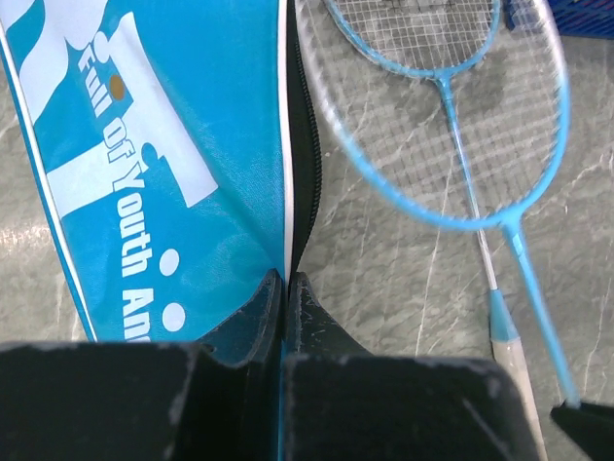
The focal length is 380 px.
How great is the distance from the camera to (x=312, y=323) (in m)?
0.092

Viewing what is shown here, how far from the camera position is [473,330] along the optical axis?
36.8cm

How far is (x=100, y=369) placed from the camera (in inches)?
1.28

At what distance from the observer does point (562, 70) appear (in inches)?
16.62

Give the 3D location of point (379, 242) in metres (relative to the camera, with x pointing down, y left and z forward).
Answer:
(0.011, -0.065, 0.342)

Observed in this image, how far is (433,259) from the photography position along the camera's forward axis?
0.358 metres

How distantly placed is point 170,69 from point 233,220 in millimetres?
74

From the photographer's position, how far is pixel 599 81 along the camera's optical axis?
439mm

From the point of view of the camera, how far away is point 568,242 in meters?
0.411

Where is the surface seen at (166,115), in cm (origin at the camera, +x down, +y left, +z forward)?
(-5.2, 6.4, 17.3)

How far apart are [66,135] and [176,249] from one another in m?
0.123

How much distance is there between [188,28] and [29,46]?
15.6 centimetres

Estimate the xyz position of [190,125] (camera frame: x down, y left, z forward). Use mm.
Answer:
(-46, 51, 166)

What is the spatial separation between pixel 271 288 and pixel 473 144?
1.085 ft

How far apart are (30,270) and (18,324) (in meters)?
0.037

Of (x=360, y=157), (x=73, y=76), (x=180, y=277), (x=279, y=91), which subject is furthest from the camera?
(x=360, y=157)

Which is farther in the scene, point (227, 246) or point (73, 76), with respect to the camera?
point (73, 76)

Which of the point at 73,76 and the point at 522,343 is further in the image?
the point at 522,343

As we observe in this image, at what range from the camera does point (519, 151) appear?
39.7 cm

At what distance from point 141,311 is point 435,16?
1.234 ft

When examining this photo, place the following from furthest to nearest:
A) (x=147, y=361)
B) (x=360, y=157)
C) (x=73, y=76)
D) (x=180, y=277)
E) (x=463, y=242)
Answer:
(x=463, y=242), (x=360, y=157), (x=73, y=76), (x=180, y=277), (x=147, y=361)

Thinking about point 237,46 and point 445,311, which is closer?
point 237,46

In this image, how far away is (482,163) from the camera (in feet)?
1.251
